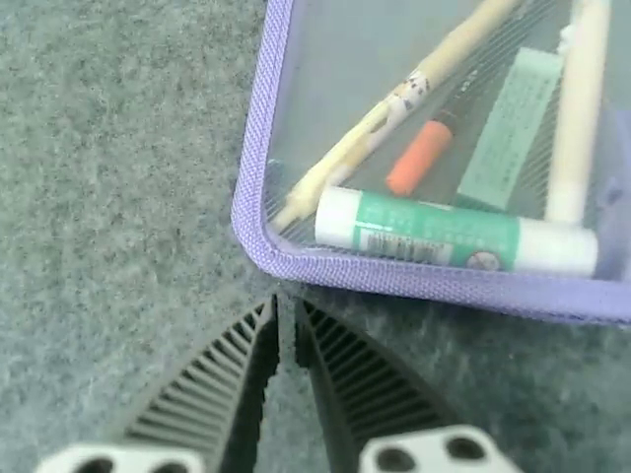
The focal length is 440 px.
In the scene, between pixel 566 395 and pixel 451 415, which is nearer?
pixel 451 415

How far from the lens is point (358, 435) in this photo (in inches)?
3.24

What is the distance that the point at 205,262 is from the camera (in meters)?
0.161

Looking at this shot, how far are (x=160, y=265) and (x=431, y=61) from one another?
0.128 meters

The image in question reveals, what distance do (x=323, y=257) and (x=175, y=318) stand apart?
5.8 centimetres

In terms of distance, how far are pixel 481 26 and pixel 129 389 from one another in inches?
7.34

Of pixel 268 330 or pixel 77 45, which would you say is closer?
pixel 268 330

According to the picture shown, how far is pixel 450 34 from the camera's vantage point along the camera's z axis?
0.577ft

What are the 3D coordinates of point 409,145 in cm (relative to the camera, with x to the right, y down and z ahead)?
(3.5, -3.4, 16.5)

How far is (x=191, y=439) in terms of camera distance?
7.9 centimetres

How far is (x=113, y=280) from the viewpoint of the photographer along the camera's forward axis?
0.163 metres

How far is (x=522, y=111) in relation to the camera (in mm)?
162

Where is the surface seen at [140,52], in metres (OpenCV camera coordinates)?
(-0.073, -0.078, 0.190)

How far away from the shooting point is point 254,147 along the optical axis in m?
0.161

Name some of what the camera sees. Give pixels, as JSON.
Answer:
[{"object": "glue stick", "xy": [454, 234]}]

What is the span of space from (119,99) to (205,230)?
0.230 feet

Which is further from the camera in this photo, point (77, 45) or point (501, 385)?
point (77, 45)

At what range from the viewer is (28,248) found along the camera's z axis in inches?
6.69
